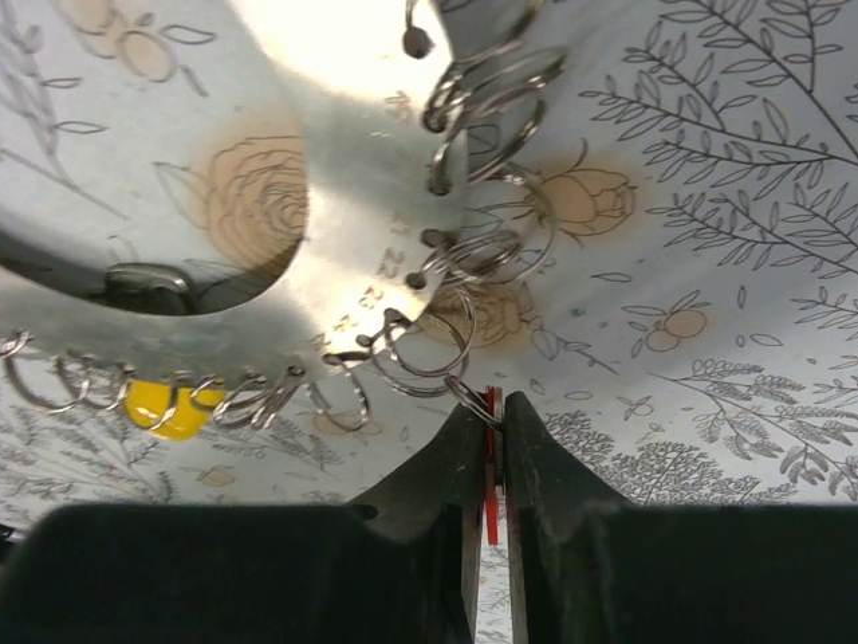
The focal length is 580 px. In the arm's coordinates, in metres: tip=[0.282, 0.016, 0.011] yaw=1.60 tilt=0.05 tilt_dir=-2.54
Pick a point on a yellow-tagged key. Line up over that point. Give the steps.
Yellow-tagged key: at (150, 395)
Spot straight below the gripper: (494, 399)
Gap right in the image ≈ -0.093 m
Gap up in the image ≈ -0.004 m
Image right, in the arm's axes = (cos(yaw), sin(yaw)) = (cos(1.60), sin(1.60)) = (-0.029, 1.000)
Image up, in the arm's axes = (-sin(yaw), cos(yaw)) = (-1.000, -0.029)
Move = gap right × image right + gap up × image up = -0.093 × (-0.029, 1.000) + (-0.004) × (-1.000, -0.029) = (0.007, -0.093) m
Target = tip + move = (0.282, 0.016) + (0.007, -0.093) = (0.289, -0.077) m
Length of the move = √(0.007² + (-0.093)²) = 0.093 m
Already lined up (within 0.02 m)? 0.093 ≥ 0.02, so no
